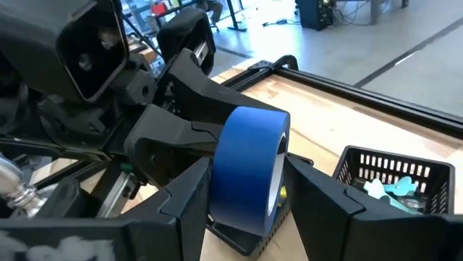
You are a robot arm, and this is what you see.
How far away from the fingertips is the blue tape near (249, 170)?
The fingertips are 0.016 m from the blue tape near (249, 170).
